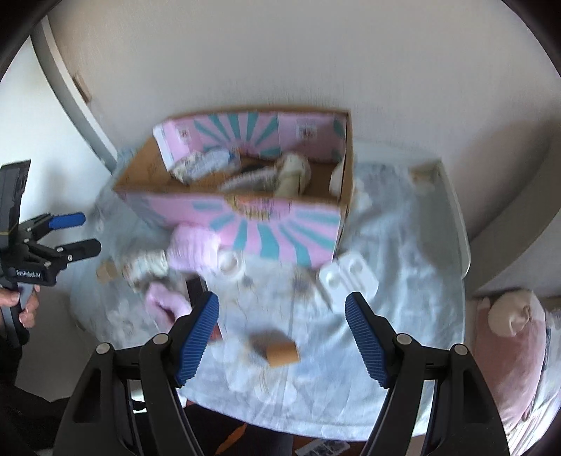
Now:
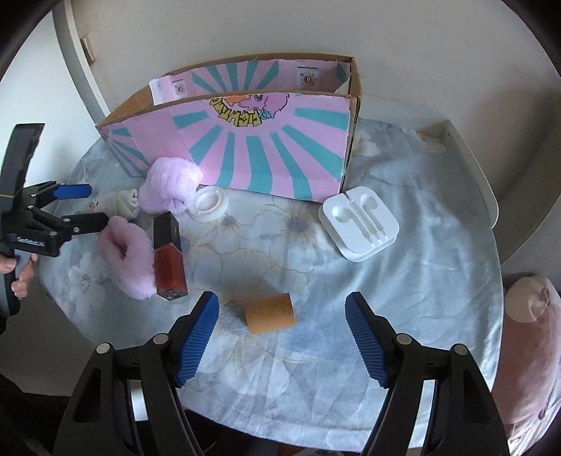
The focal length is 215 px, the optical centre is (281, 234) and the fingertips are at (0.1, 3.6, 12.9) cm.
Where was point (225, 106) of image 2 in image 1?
[238, 202]
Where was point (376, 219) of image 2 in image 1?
[360, 281]
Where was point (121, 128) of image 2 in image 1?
[140, 198]
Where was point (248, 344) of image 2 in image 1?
[269, 373]
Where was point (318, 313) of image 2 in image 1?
[315, 351]
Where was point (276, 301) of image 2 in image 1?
[286, 345]
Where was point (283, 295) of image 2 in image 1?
[291, 340]
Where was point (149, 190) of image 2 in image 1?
[177, 256]
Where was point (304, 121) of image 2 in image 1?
[304, 220]
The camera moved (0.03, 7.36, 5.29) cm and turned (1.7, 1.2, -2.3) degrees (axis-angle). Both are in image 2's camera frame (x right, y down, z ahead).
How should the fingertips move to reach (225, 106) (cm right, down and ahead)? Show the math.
Same point in image 1: (238, 202)
Lens distortion: too large to triangulate
Estimated depth ≈ 13.8 cm
Right of the camera ≈ -4.2 cm
Down from the camera ≈ -9.7 cm
Offset = (right, down, depth) - fingertips = (-4.2, -9.7, 13.8) - (0.1, 3.6, 12.9) = (-4.3, -13.3, 0.9) cm
Between the fingers? no
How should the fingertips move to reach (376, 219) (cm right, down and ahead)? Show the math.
Same point in image 1: (360, 281)
Lens distortion: too large to triangulate
Estimated depth ≈ 17.0 cm
Right of the camera ≈ 8.1 cm
Down from the camera ≈ -1.3 cm
Offset = (right, down, depth) - fingertips = (8.1, -1.3, 17.0) - (0.1, 3.6, 12.9) = (8.0, -4.9, 4.1) cm
Between the fingers? no
